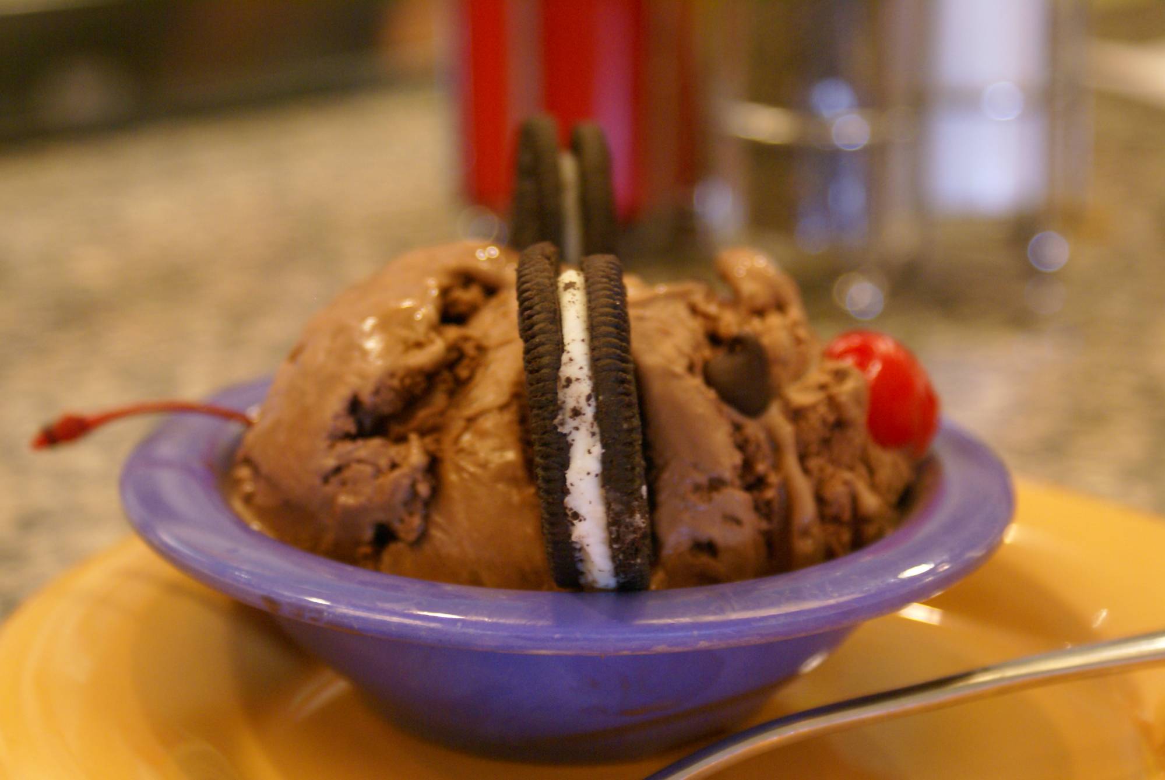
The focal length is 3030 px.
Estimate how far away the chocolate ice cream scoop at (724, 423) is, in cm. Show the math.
Edge pixels: (239, 448), (919, 470)
True size ≈ 8.4 cm
Size in the image = √((919 - 239)² + (470 - 448)²) = 680 px
Depth = focal length × true size / size in the image = 3030 × 8.4 / 680 = 37.4 cm
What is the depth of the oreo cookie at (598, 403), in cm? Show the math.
Edge pixels: (552, 244), (589, 589)
True size ≈ 4.0 cm
Size in the image = √((589 - 552)² + (589 - 244)²) = 347 px
Depth = focal length × true size / size in the image = 3030 × 4.0 / 347 = 34.9 cm
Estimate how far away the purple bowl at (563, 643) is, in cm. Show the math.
Edge pixels: (120, 498), (1012, 515)
True size ≈ 10.5 cm
Size in the image = √((1012 - 120)² + (515 - 498)²) = 892 px
Depth = focal length × true size / size in the image = 3030 × 10.5 / 892 = 35.7 cm
